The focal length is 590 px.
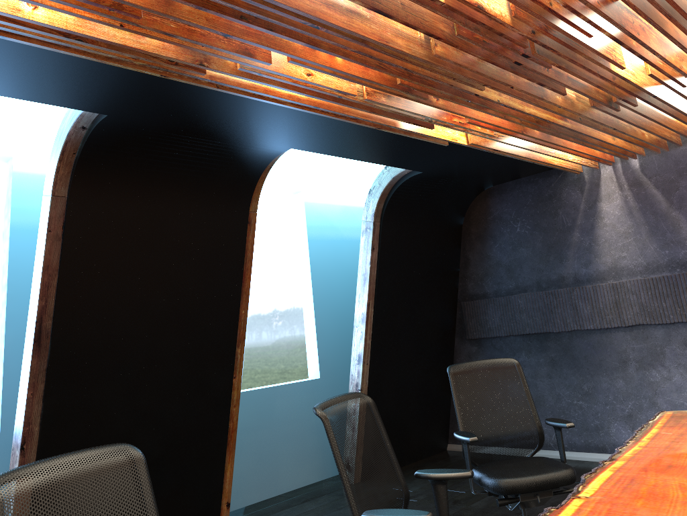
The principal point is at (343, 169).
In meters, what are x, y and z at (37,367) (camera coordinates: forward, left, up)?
(4.02, 2.09, -1.35)

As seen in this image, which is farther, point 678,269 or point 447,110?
point 678,269

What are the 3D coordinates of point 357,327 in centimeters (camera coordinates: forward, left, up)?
(636, -15, -171)

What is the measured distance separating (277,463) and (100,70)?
4660mm

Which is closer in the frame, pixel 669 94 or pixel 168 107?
pixel 168 107

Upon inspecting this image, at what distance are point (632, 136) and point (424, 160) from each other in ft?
6.03

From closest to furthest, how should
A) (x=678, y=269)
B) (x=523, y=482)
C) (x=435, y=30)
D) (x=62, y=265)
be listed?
(x=435, y=30)
(x=523, y=482)
(x=62, y=265)
(x=678, y=269)

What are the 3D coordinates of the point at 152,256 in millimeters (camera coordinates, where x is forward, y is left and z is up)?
(4577, 1485, -674)

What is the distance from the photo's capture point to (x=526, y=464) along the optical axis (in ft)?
12.6

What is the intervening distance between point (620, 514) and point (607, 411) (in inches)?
177

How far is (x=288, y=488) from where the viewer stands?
241 inches

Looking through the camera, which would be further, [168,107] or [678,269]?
[678,269]

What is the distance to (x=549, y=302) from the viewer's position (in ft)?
21.5

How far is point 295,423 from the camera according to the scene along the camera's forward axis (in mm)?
6403

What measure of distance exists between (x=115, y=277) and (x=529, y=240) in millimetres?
4563

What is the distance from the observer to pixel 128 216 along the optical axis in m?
4.44

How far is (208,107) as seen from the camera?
152 inches

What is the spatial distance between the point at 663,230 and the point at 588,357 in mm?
1551

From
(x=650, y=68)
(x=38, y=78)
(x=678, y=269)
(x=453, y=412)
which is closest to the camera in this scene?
(x=38, y=78)

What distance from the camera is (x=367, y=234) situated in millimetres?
6413

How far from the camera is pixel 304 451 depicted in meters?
6.39

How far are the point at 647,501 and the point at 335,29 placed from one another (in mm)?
2317

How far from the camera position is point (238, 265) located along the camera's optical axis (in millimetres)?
5129
